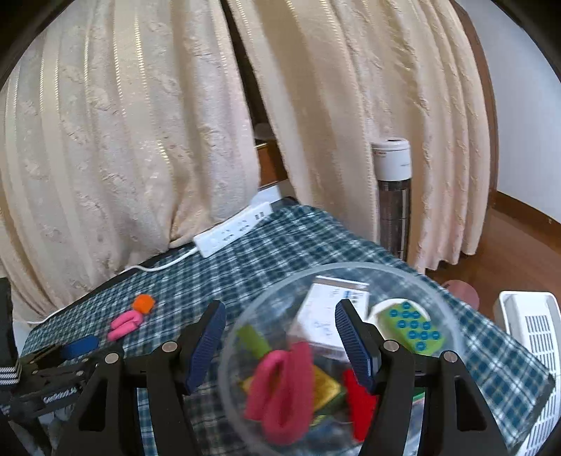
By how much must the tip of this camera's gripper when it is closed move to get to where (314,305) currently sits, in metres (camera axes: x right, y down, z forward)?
(0.031, 0.020, 0.076)

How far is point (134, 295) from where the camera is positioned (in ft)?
1.242

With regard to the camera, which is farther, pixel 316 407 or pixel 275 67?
pixel 275 67

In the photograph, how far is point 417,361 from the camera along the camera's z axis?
0.065m

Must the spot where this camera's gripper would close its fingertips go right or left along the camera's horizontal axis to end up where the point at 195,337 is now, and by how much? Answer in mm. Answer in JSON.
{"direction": "left", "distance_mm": 37}

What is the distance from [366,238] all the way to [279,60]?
51.1cm

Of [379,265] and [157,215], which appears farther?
[157,215]

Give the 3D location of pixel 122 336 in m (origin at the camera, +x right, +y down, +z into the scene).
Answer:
(-0.280, 0.157, 0.281)

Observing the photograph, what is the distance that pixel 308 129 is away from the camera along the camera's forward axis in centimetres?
46.7

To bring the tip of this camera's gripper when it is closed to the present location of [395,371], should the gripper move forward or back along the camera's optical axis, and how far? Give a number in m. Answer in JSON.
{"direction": "back", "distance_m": 0.071}

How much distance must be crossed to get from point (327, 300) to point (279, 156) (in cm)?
43.1

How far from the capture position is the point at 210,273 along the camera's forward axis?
37.5 centimetres

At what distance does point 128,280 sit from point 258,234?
359mm

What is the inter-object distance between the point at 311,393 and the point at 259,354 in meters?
0.056

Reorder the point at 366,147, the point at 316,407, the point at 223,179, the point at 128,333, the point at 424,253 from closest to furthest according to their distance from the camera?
the point at 316,407 < the point at 128,333 < the point at 223,179 < the point at 366,147 < the point at 424,253

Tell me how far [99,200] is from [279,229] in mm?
447

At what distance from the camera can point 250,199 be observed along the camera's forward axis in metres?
0.455

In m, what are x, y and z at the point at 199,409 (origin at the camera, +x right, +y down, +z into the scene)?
(-0.086, 0.169, 0.166)

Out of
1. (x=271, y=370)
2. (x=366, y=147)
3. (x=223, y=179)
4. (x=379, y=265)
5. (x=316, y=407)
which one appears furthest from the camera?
(x=366, y=147)

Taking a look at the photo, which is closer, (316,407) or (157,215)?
(316,407)

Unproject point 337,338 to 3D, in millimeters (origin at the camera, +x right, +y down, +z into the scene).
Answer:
(46, 75, 162)

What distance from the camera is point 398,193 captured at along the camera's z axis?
507mm

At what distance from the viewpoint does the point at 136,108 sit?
0.304m

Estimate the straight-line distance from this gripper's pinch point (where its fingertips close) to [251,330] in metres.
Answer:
0.062

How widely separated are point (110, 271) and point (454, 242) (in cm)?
149.5

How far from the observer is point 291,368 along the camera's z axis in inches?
5.50

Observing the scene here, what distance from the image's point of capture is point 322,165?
506 millimetres
